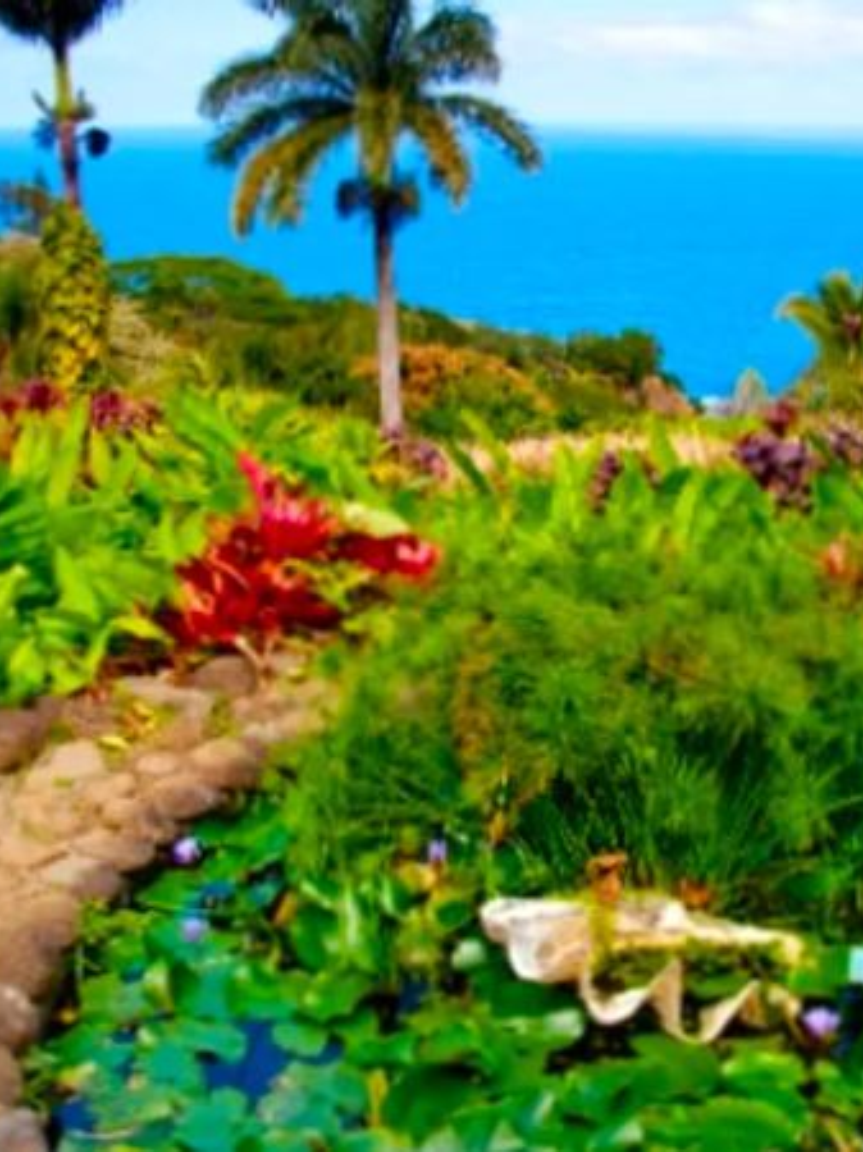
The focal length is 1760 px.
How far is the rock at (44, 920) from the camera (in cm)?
373.2
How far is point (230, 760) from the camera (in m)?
4.613
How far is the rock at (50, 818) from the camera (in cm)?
425.0
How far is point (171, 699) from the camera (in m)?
4.938
